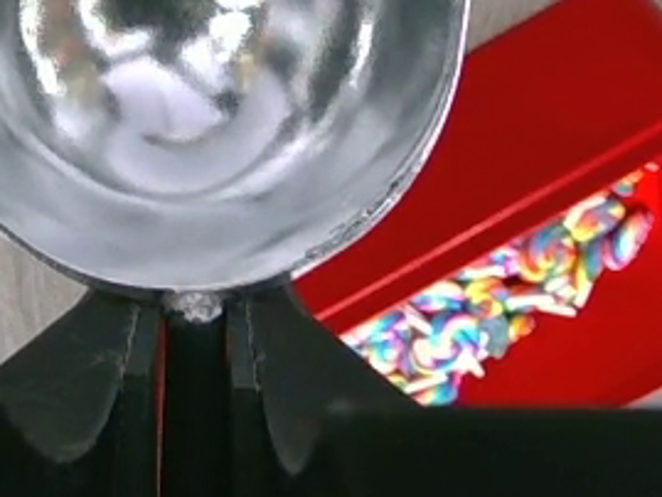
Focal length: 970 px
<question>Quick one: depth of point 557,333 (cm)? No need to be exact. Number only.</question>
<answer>44</answer>
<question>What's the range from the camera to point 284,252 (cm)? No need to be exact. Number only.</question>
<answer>11</answer>
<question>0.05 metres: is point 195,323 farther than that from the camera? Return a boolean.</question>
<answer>true</answer>
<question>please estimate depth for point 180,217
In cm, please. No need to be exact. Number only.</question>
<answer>11</answer>
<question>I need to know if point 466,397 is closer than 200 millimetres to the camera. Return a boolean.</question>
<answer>false</answer>
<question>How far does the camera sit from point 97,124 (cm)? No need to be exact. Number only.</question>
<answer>11</answer>
